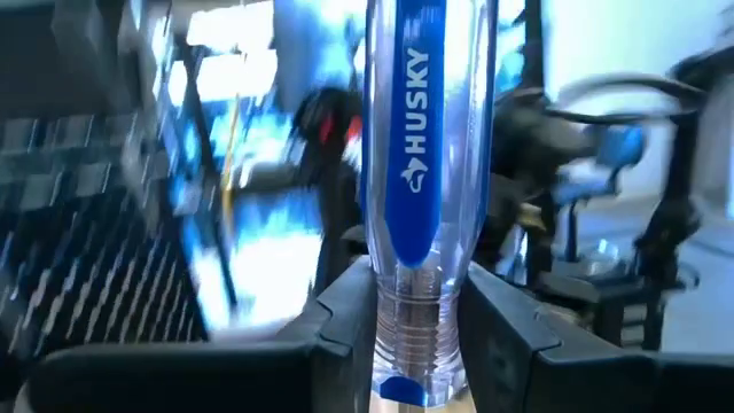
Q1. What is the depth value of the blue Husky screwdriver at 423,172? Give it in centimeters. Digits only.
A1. 8.2

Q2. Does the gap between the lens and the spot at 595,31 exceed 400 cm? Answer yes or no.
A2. No.

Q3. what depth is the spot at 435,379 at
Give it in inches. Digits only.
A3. 3.6

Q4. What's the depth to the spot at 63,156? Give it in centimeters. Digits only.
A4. 31.4

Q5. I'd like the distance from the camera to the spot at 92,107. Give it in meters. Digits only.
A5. 0.319

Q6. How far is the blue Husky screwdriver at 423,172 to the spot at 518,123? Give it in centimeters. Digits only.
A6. 23.4

